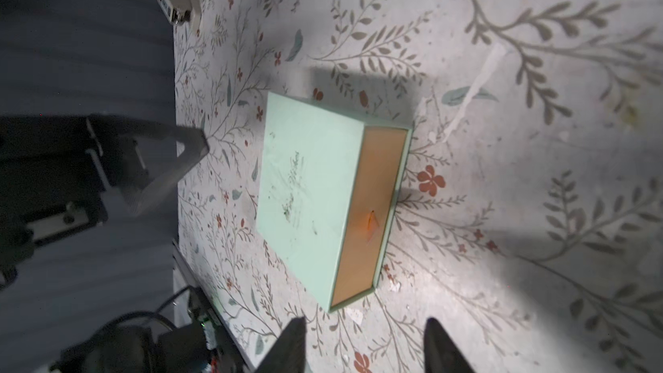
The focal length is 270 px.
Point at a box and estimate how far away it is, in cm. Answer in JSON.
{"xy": [334, 155], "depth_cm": 12.4}
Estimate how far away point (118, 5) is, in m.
0.491
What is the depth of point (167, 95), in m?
0.558
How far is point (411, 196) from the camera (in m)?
0.139
